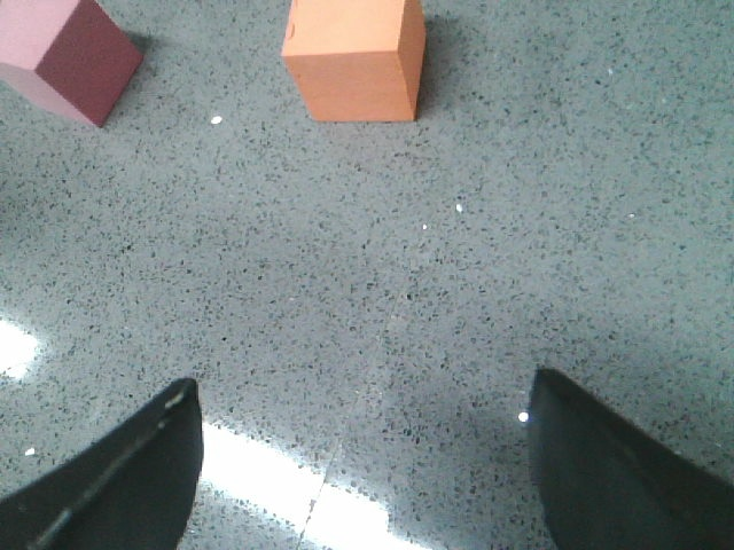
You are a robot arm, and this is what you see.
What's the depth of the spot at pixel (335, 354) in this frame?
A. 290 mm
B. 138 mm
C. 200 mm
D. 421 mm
A. 290 mm
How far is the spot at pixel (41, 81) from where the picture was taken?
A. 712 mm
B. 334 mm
B. 334 mm
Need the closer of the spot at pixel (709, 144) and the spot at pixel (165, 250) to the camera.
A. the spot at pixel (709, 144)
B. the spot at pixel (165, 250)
A. the spot at pixel (709, 144)
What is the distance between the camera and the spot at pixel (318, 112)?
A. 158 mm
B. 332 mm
B. 332 mm
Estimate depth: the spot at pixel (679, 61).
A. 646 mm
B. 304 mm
B. 304 mm
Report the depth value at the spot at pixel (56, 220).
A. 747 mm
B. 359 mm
B. 359 mm
